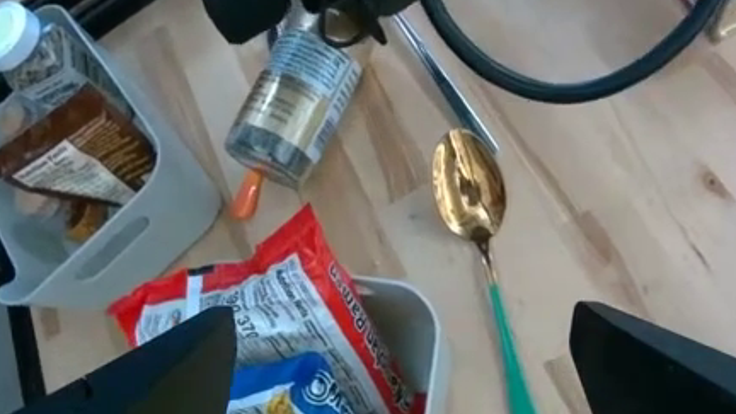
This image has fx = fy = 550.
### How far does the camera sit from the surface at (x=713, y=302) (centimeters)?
28.3cm

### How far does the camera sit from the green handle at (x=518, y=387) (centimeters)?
29.5cm

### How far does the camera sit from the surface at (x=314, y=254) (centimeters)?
23.6cm

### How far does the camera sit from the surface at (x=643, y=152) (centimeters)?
31.9cm

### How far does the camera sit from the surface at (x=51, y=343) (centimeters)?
40.2cm

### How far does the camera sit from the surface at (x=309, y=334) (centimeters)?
24.9cm

